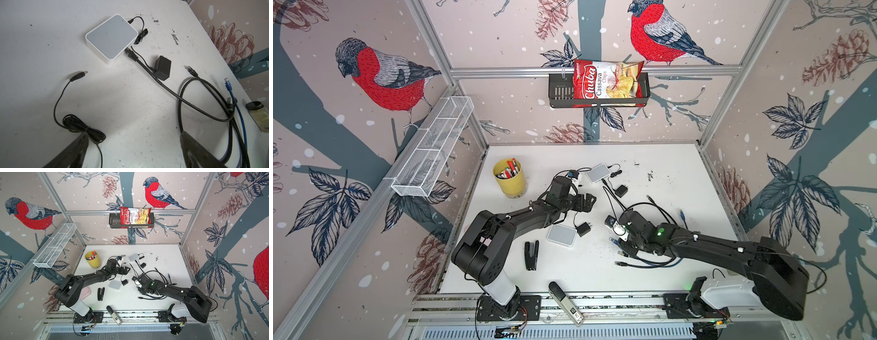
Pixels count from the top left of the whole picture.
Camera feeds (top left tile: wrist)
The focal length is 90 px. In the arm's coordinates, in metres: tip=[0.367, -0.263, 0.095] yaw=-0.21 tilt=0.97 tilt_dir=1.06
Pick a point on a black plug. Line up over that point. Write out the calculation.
Black plug: at (130, 53)
Going straight down, the gripper lands at: (113, 133)
Error right in the picture ≈ 0.019 m
Error up in the picture ≈ 0.150 m
Picture right, in the arm's axes = (cos(yaw), sin(yaw)) = (cos(-0.21), sin(-0.21)) = (0.978, -0.208)
Picture up, in the arm's axes = (-sin(yaw), cos(yaw)) = (0.208, 0.978)
Move = error right × picture right + error up × picture up = 0.019 × (0.978, -0.208) + 0.150 × (0.208, 0.978) = (0.050, 0.143) m
Target = tip + move = (0.367, -0.263) + (0.050, 0.143) = (0.417, -0.120) m
Distance to move = √(0.050² + 0.143²) = 0.151 m
Lined up to begin with (within 0.02 m)? 0.151 ≥ 0.02, so no
